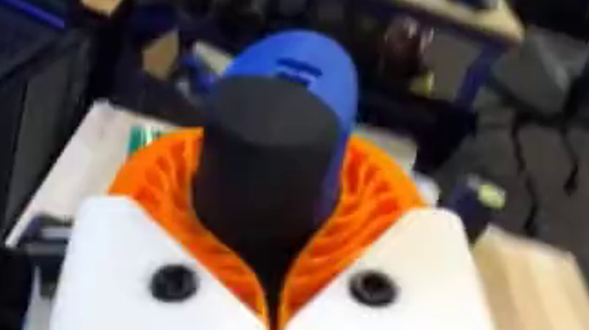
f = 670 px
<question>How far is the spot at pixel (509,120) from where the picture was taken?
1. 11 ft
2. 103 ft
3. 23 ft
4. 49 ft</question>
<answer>1</answer>
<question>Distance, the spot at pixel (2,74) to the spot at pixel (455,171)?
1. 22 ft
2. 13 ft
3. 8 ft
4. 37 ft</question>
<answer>3</answer>
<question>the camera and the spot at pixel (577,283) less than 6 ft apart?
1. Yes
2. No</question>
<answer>1</answer>
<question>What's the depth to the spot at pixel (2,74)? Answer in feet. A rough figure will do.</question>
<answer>3 ft</answer>
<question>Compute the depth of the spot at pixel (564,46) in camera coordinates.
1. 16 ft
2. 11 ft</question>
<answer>1</answer>
